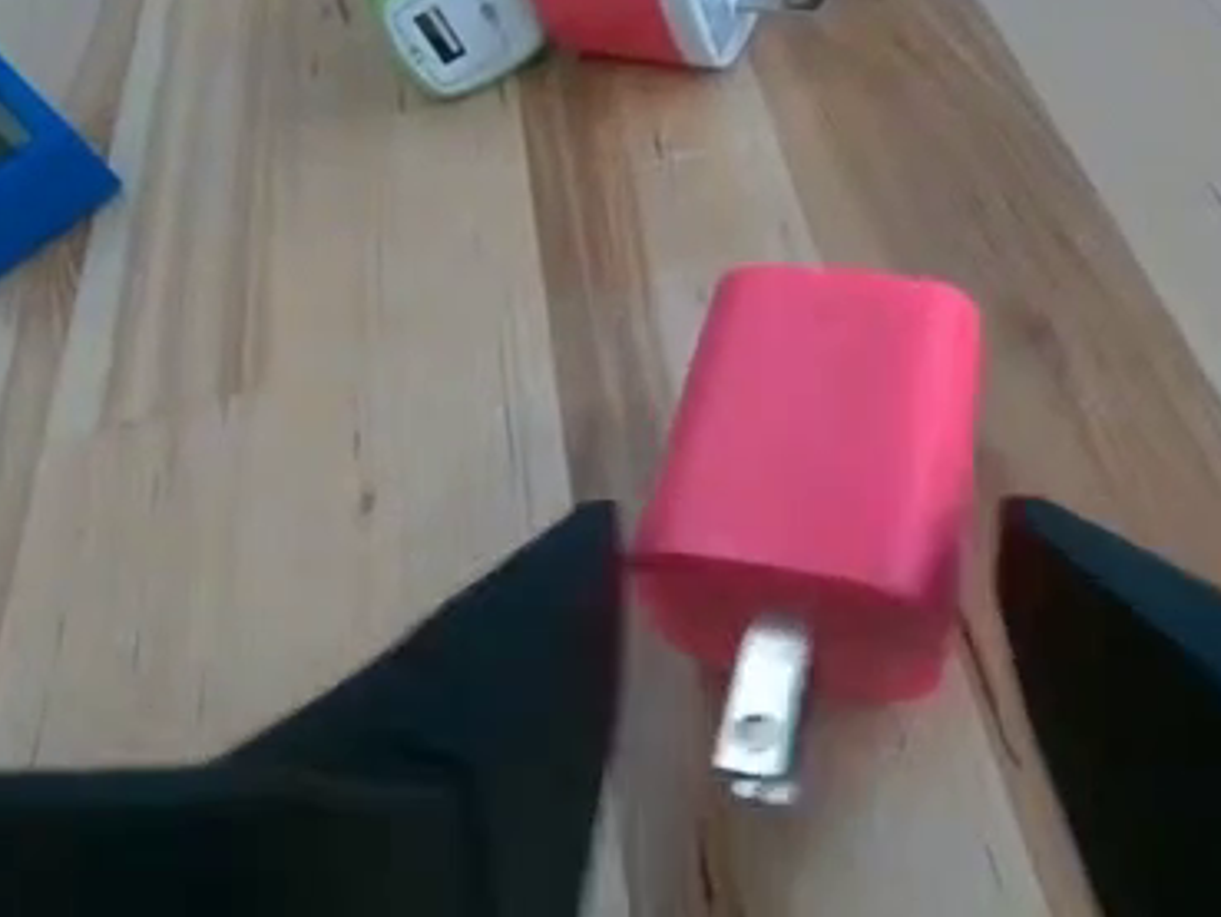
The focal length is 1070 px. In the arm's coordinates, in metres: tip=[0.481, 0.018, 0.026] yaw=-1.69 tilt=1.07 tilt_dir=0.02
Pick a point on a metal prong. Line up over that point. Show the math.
Metal prong: at (762, 703)
Where the gripper would land: (832, 535)
Error right in the image ≈ -0.007 m
Error up in the image ≈ -0.017 m
Image right, in the arm's axes = (cos(yaw), sin(yaw)) = (cos(-1.69), sin(-1.69)) = (-0.119, -0.993)
Image up, in the arm's axes = (-sin(yaw), cos(yaw)) = (0.993, -0.119)
Move = error right × image right + error up × image up = -0.007 × (-0.119, -0.993) + (-0.017) × (0.993, -0.119) = (-0.016, 0.009) m
New position = tip + move = (0.481, 0.018) + (-0.016, 0.009) = (0.465, 0.027) m
Length of the move = √((-0.016)² + 0.009²) = 0.018 m
Lined up to begin with (within 0.02 m)? 0.018 < 0.02, so yes
